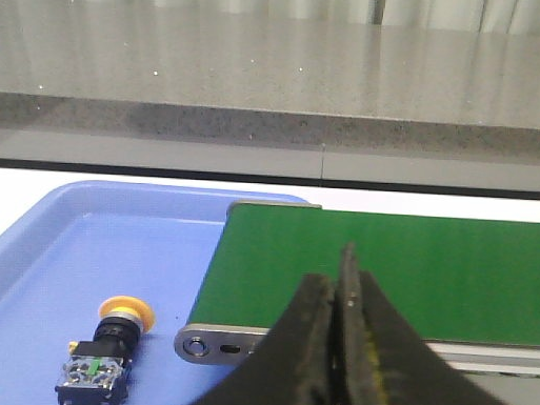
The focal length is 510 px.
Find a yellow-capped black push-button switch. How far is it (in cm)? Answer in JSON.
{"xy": [101, 357], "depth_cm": 33.1}
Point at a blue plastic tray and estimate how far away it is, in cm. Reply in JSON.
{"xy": [61, 254], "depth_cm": 47.0}
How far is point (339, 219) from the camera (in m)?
0.43
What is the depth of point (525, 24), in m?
1.10
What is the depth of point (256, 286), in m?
0.35
